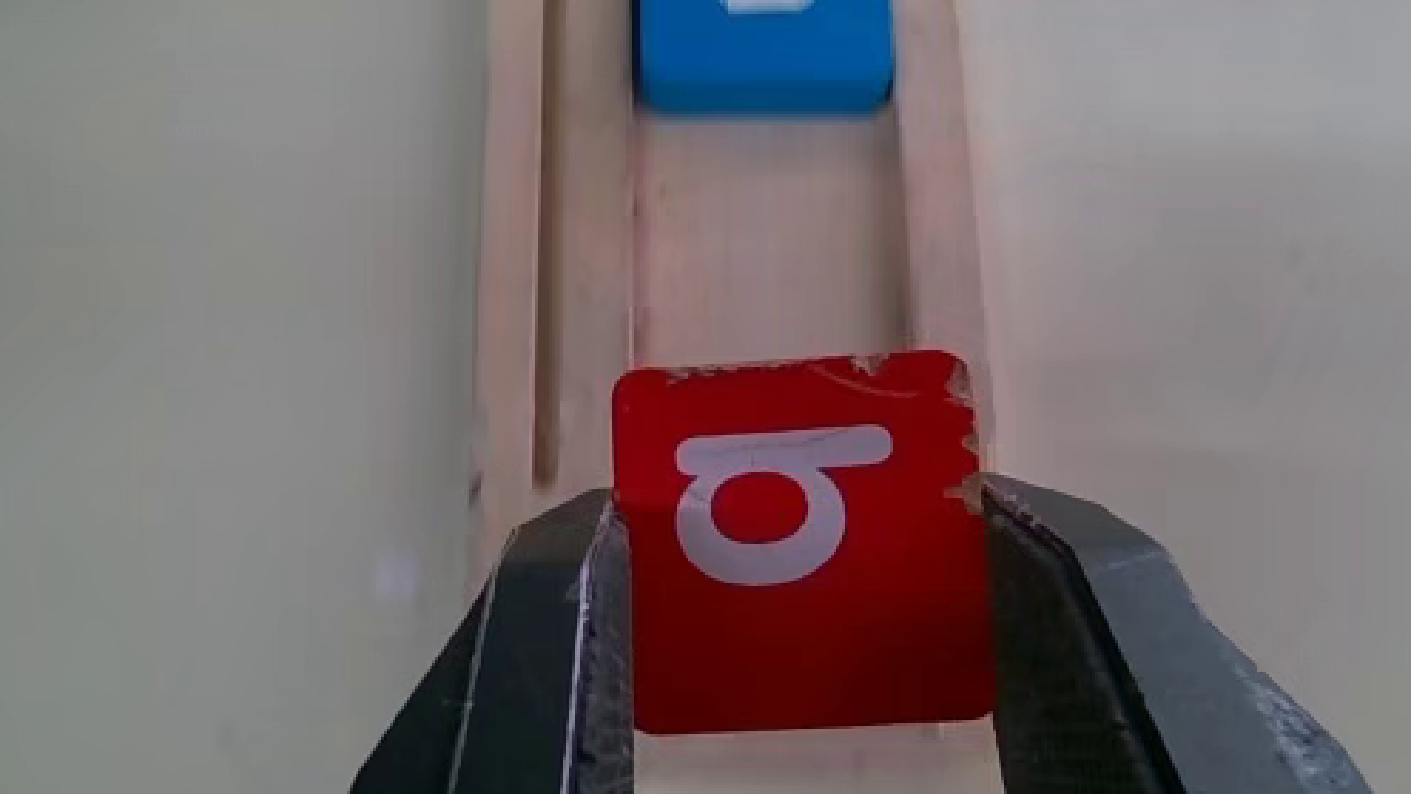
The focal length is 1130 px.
- Width across the red block at 797,507, please.
a: 5.3 cm b: 3.0 cm
- b: 3.0 cm
- Estimate the distance between the camera and the red block at 797,507.
a: 16.2 cm b: 9.6 cm
- b: 9.6 cm
